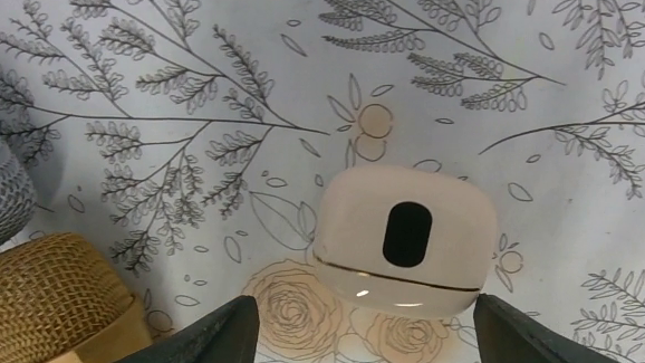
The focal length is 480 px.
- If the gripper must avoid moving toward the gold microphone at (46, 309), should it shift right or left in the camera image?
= right
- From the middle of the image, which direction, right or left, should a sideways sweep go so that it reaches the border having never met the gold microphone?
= right
